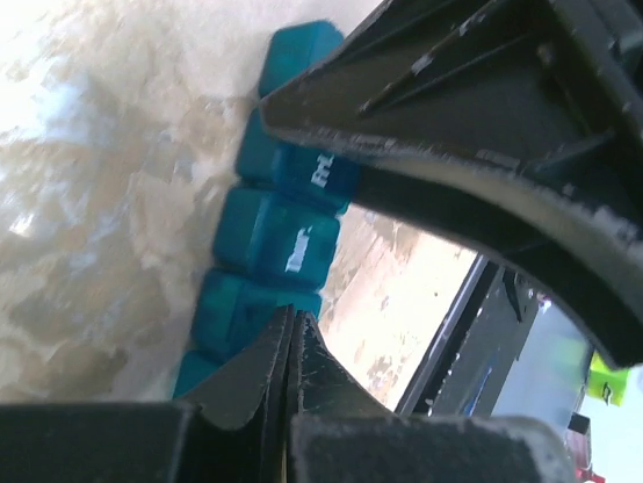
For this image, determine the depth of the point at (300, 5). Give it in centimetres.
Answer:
16.7 cm.
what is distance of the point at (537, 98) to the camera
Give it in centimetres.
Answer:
Looks like 9.8 cm.
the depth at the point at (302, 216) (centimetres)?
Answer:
That's 15.2 cm.
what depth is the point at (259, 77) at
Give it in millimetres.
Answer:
The point at (259, 77) sits about 158 mm away.
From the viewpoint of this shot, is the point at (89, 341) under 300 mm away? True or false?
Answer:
true
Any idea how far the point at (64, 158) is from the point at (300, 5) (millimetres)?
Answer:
approx 102 mm
